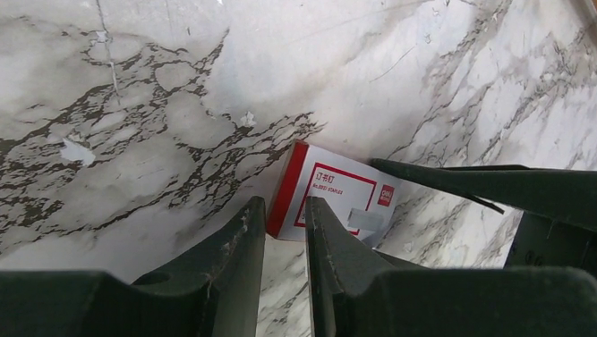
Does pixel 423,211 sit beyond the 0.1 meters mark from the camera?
yep
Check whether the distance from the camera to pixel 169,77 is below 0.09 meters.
nope
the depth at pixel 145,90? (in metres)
about 0.114 meters
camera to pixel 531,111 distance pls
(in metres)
about 0.311 meters
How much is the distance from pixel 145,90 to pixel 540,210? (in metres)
about 0.135 meters
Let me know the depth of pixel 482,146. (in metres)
about 0.271 meters
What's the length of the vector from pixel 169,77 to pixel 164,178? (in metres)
about 0.032 meters
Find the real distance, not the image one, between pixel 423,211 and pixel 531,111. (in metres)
about 0.152 meters
